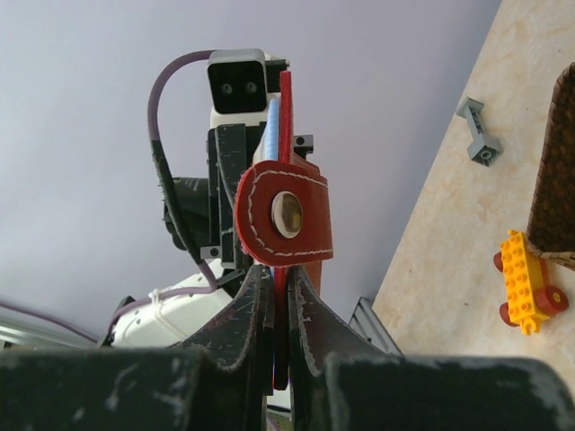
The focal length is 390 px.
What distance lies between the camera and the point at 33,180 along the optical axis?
743 mm

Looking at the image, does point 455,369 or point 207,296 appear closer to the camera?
point 455,369

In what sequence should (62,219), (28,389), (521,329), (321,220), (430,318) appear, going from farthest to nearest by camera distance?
(62,219)
(430,318)
(521,329)
(321,220)
(28,389)

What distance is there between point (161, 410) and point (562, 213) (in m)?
0.420

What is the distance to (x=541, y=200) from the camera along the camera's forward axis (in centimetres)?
34.9

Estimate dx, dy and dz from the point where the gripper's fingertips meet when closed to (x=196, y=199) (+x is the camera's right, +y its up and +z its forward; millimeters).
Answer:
(-79, 35, 198)

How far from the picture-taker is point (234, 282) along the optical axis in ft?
1.298

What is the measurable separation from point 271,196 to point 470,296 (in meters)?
0.477

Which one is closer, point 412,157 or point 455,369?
point 455,369

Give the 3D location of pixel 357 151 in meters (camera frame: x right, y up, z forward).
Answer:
(0.140, 0.129, 0.778)

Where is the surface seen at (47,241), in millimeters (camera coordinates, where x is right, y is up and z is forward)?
(-477, -53, 770)

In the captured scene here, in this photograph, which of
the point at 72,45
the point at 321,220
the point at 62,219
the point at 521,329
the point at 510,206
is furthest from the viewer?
the point at 62,219

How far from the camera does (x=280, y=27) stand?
71.9 centimetres

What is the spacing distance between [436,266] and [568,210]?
0.271 metres

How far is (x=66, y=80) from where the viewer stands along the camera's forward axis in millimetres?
709

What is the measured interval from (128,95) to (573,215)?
2.319 feet

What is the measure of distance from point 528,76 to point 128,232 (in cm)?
73.8

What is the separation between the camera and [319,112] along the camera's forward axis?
0.757m

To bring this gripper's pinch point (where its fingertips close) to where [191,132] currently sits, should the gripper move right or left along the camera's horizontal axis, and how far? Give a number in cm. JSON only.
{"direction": "left", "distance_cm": 18.0}

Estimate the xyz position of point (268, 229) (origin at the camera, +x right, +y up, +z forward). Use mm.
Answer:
(-6, -4, 115)

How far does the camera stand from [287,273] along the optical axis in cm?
12.7

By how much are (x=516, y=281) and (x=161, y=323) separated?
1.285 feet

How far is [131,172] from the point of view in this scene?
0.752 meters

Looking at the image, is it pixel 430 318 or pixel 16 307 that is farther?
pixel 16 307

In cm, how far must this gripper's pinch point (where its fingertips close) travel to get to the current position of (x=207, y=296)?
28.5

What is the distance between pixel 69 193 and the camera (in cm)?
75.2

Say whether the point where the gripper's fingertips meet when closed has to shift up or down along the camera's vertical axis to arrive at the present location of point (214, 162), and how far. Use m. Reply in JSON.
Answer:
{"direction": "up", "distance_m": 0.059}
